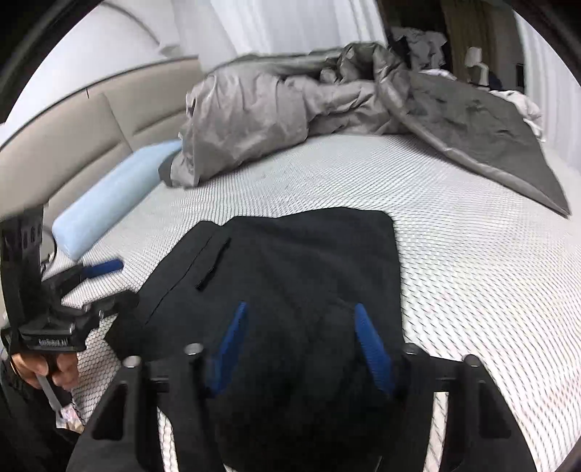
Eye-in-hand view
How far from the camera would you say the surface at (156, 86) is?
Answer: Close to 99 cm.
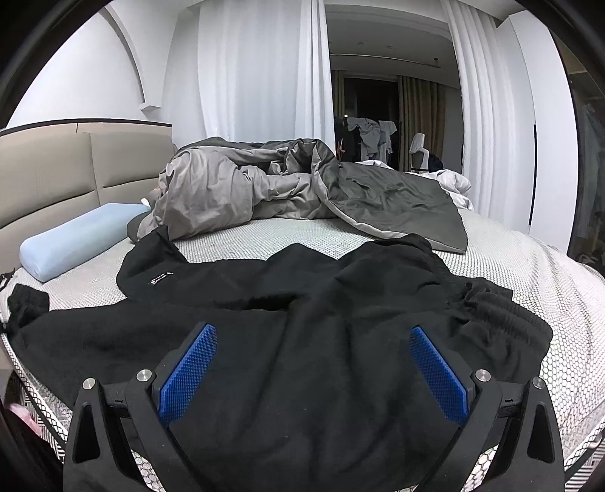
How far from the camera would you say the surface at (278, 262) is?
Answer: Close to 48 cm.
